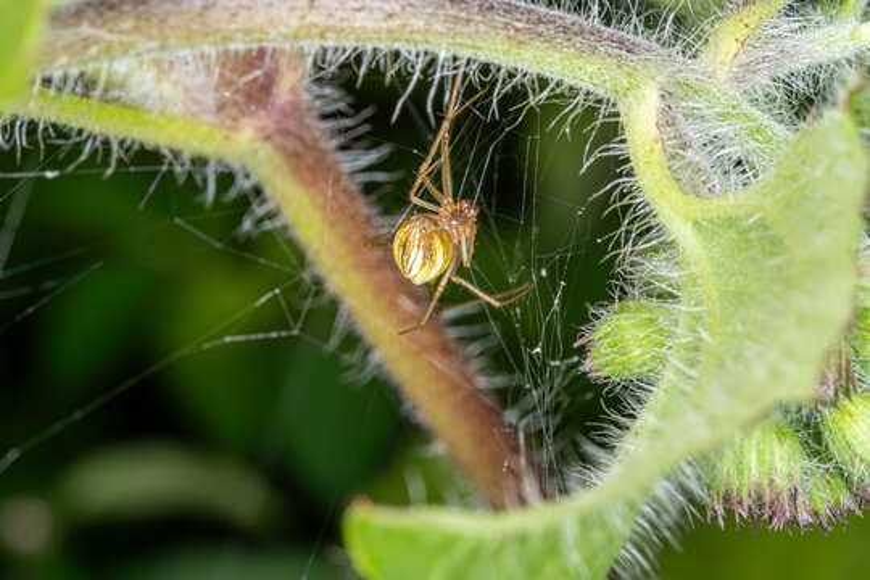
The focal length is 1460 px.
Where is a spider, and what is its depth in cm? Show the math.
Position in the image: (440, 226)
Endpoints: (427, 319), (459, 71)
Apparent span = sqrt((459 - 427)^2 + (319 - 71)^2) = 250 px
Real span ≈ 1.2 cm
Distance from the camera = focal length * real span / apparent span = 1460 * 1.2 / 250 = 7.0 cm
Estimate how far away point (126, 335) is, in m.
0.080
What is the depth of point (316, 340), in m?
0.079
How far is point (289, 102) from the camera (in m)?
0.060
